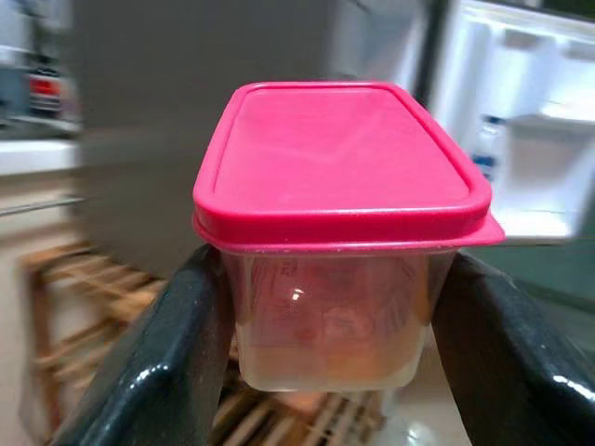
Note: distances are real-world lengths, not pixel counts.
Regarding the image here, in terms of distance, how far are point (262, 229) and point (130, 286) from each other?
560 mm

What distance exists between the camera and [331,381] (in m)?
0.110

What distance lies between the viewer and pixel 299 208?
0.071 m

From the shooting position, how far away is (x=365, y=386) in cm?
11.1

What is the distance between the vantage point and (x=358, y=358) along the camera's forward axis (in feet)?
0.344

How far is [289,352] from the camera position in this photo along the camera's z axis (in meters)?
0.103

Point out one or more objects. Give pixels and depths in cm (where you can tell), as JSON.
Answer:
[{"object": "clear plastic container", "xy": [338, 316]}, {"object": "pink lid", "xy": [338, 163], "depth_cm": 9.0}]

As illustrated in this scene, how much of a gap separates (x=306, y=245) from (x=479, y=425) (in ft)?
0.151

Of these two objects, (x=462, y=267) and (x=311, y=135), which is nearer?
(x=462, y=267)

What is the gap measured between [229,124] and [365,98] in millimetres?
48

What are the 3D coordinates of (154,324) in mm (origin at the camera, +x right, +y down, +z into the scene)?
(-25, 17, 63)

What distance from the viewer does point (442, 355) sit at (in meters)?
0.091

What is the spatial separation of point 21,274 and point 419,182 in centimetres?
68.5

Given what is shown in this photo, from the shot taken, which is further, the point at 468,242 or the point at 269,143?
the point at 269,143

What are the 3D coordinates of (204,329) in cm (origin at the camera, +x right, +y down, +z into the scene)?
(-1.8, 1.9, 6.8)

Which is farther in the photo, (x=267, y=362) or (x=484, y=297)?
(x=267, y=362)

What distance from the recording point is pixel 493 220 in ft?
0.245

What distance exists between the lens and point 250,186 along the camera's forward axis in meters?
0.080
